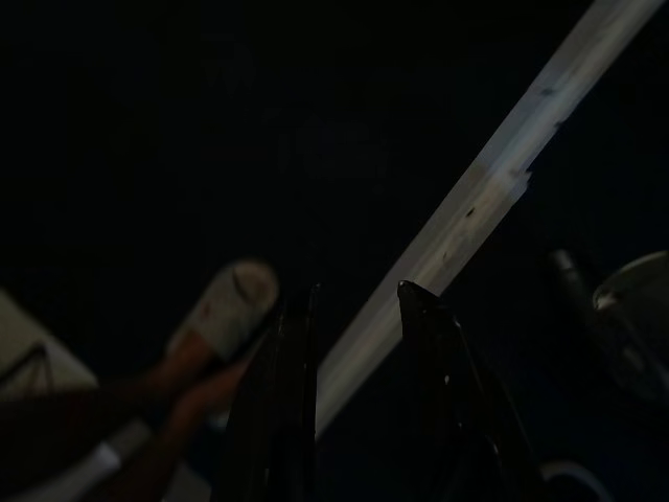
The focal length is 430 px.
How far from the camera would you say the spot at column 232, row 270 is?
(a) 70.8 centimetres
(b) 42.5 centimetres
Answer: (a)
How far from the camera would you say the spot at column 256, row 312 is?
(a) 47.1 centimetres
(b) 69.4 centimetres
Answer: (b)
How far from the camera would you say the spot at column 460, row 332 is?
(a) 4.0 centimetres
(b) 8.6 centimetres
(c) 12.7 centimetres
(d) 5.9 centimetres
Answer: (b)
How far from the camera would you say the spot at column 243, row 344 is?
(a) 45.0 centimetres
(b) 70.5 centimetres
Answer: (b)
